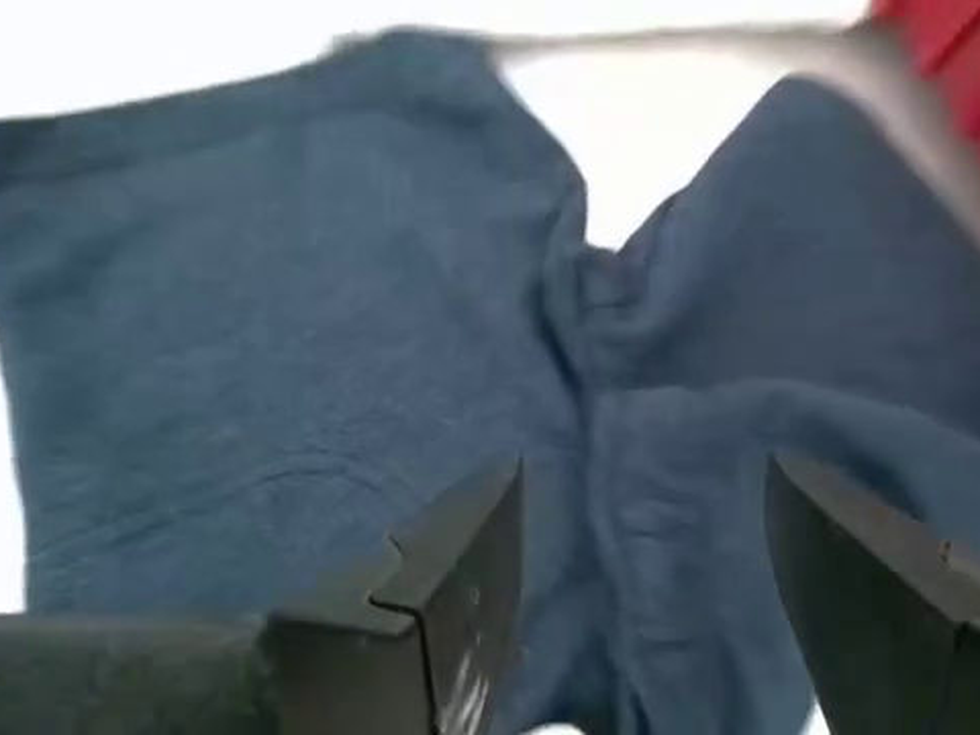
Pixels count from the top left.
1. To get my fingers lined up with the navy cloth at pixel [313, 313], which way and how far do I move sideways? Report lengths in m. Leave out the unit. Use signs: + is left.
0.099
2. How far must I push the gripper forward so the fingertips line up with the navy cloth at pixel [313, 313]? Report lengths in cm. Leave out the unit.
11.6
